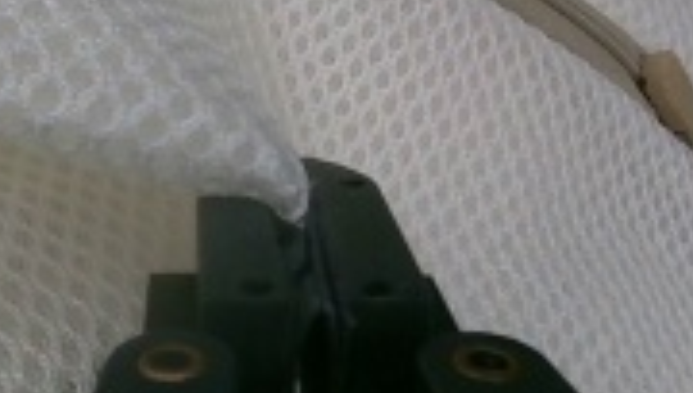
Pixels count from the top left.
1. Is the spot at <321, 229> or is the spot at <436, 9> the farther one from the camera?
spot at <436, 9>
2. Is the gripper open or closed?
Closed, pinching white mesh
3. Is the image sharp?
No, the image is rather blurry and soft.
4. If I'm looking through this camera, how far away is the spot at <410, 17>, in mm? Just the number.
157
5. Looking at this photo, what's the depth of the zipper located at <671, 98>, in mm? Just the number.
203
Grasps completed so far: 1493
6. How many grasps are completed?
1493 grasps
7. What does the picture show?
A dark gripper is pinching a fold of white mesh fabric, with a beige strip or trim at the upper right.
